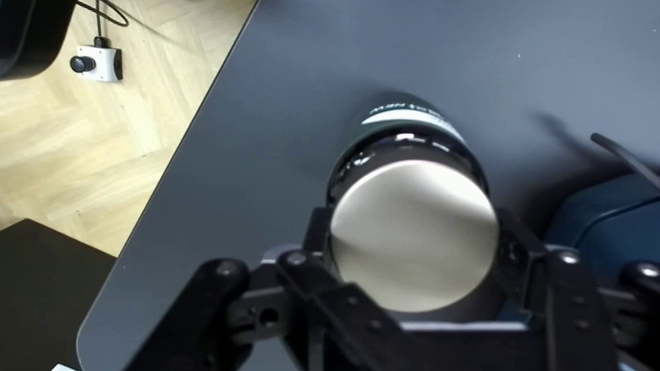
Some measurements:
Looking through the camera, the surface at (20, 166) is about 47 inches away.
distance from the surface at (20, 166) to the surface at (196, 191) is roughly 47 inches
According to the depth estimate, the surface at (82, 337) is 13 inches from the camera.
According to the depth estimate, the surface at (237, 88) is 10 inches from the camera.
